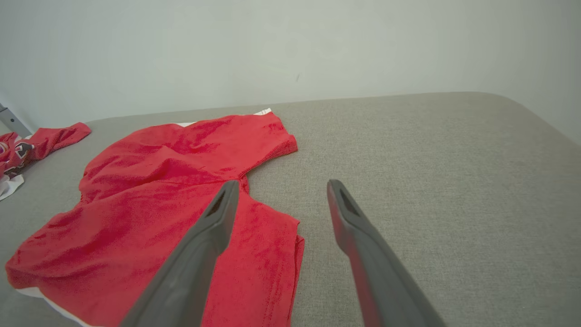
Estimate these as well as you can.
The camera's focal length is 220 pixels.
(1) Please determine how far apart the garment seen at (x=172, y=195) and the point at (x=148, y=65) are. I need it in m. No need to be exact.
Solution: 0.53
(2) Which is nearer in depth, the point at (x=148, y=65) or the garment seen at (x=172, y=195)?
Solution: garment seen at (x=172, y=195)
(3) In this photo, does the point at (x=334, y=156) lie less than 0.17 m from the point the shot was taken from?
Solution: no
